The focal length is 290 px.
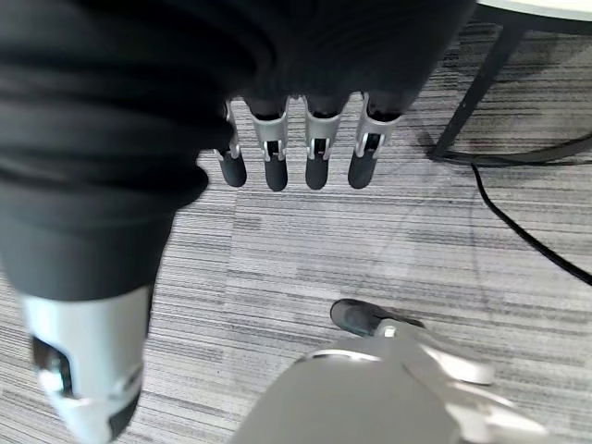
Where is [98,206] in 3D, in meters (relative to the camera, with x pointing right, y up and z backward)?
(-0.032, 0.005, -0.051)

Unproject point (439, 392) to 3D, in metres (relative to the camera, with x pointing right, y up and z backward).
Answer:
(0.096, -0.096, -0.179)

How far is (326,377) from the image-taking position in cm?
18.2

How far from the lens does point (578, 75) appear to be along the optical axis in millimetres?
514

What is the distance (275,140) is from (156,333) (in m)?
0.706

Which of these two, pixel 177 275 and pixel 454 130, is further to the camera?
pixel 177 275

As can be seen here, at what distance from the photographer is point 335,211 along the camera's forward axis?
61.9 centimetres

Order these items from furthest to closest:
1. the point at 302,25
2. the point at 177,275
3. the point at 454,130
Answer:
1. the point at 177,275
2. the point at 454,130
3. the point at 302,25

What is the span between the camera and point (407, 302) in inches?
22.43

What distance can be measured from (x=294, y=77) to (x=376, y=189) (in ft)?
1.832

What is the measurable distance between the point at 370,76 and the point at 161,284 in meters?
0.743

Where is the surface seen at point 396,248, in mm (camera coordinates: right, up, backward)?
(227, -24, -580)

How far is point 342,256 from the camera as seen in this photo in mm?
609

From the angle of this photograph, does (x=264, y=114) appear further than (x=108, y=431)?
Yes

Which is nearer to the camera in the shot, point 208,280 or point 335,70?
point 335,70

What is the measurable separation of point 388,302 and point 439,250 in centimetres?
13.8

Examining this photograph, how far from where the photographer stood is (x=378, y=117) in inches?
4.81

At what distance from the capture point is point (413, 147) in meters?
0.584

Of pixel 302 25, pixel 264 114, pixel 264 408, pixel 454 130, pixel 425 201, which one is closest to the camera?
pixel 302 25

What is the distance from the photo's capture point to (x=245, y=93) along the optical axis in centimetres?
7.4

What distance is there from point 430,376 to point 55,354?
0.721 ft

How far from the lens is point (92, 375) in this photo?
0.064 metres

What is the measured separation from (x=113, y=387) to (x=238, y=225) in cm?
62.5
